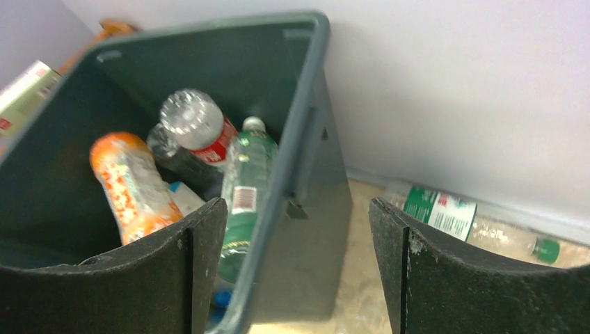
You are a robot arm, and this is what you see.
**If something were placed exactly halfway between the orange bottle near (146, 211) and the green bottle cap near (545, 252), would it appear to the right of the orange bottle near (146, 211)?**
yes

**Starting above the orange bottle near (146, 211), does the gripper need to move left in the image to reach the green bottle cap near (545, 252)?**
no

